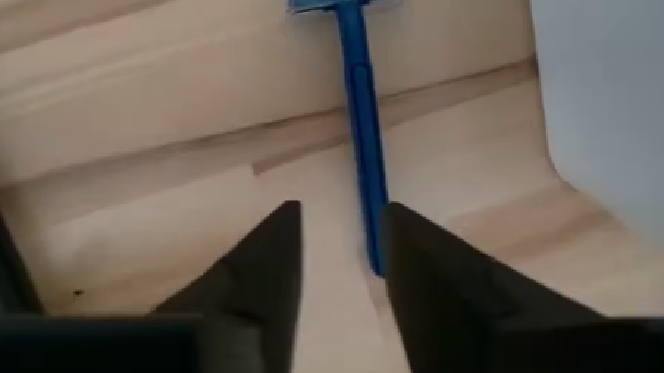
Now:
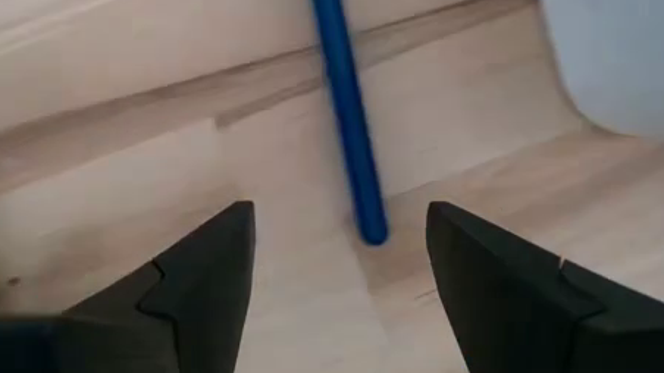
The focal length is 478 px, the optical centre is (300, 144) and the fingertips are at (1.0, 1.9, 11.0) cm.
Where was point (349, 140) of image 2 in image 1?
[368, 187]
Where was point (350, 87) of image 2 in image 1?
[373, 144]
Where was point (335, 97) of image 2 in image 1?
[359, 151]
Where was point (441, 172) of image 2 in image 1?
[441, 216]
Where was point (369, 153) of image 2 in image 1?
[384, 197]
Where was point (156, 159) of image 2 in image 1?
[199, 198]
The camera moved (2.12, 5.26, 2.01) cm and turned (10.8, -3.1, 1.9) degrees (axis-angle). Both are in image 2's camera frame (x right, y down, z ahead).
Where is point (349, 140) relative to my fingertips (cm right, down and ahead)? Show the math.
Match in image 1: (368, 187)
Lens distortion: small
With the camera's turn undone = (368, 187) rotated by (-10.8, 3.1, -1.9) degrees = (401, 279)
Disparity in y = 279 − 140 = 139 px
Pixels from centre = 279 − 144 = 135 px
Depth = (focal length × move down − pixels from centre × move ahead) / disparity = (478 × 5.26 − 135 × 2.01) / 139 = (2514.28 − 271.35) / 139 = 2242.93 / 139 = 16.1 cm
Right of the camera = (x − centre x) × depth / focal length = (349 − 300) × 16.1 / 478 = 1.7 cm
Down from the camera = (y − centre y) × depth / focal length = (140 − 144) × 16.1 / 478 = -0.1 cm
From the fingertips = (right, down, depth) − fingertips = (1.7, -0.1, 16.1) − (1.0, 1.9, 11.0) = (0.7, -2.0, 5.1) cm
Between the fingers? no
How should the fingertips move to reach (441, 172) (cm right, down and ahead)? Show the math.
Match in image 1: (441, 216)
Lens distortion: small
With the camera's turn undone = (441, 216) rotated by (-10.8, 3.1, -1.9) degrees = (481, 309)
Disparity in y = 309 − 172 = 137 px
Pixels from centre = 309 − 144 = 165 px
Depth = (focal length × move down − pixels from centre × move ahead) / disparity = (478 × 5.26 − 165 × 2.01) / 137 = (2514.28 − 331.65) / 137 = 2182.63 / 137 = 15.9 cm
Right of the camera = (x − centre x) × depth / focal length = (441 − 300) × 15.9 / 478 = 4.7 cm
Down from the camera = (y − centre y) × depth / focal length = (172 − 144) × 15.9 / 478 = 0.9 cm
From the fingertips = (right, down, depth) − fingertips = (4.7, 0.9, 15.9) − (1.0, 1.9, 11.0) = (3.7, -1.0, 4.9) cm
Between the fingers? no
